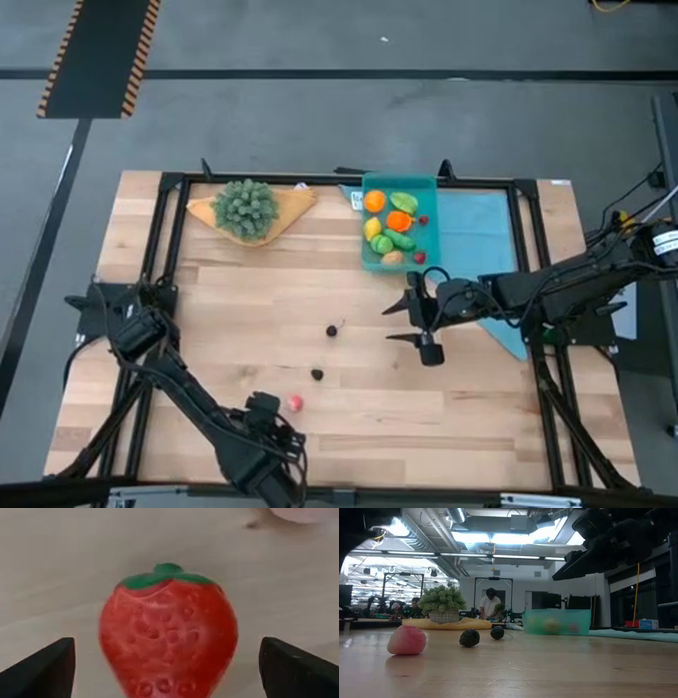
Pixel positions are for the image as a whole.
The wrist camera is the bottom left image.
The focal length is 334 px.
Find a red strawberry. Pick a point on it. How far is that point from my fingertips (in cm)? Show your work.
Where the fingertips would meet: at (160, 649), depth: about 11.0 cm
Red strawberry: at (167, 644), depth: about 9.0 cm
Ahead = object depth - fingertip depth = 9.0 - 11.0 = -2.0 cm
Right of the fingertips: about 0.0 cm
Down from the fingertips: about -0.5 cm
Distance = sqrt(ahead^2 + right^2 + down^2) = sqrt((-2.0)^2 + 0.0^2 + (-0.5)^2) = 2.1 cm
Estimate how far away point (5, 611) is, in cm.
13.7
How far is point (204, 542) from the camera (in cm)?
12.8
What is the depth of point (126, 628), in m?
0.093
